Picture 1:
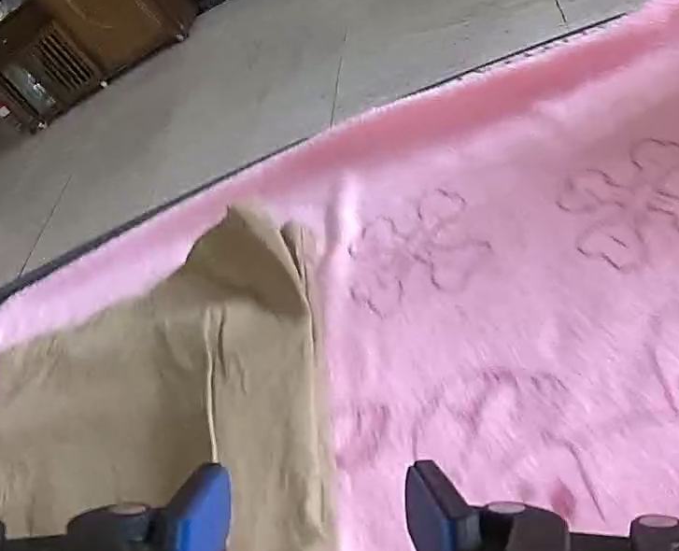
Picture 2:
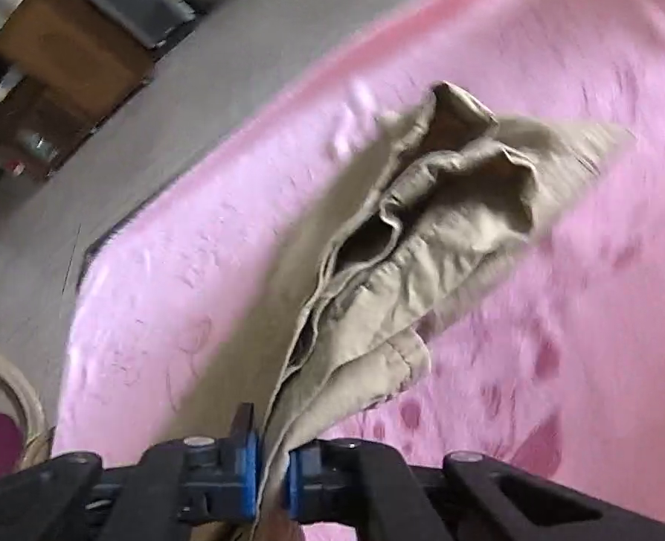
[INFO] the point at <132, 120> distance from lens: 193 cm
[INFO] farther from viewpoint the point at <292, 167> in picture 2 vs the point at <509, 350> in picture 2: The point at <292, 167> in picture 2
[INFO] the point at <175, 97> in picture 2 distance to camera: 175 cm
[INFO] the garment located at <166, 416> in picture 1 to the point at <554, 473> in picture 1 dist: 15 cm
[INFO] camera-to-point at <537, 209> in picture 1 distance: 26 cm
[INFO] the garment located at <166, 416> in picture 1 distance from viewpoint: 27 cm
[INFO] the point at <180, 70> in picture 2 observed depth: 187 cm
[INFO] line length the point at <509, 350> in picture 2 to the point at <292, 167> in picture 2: 22 cm
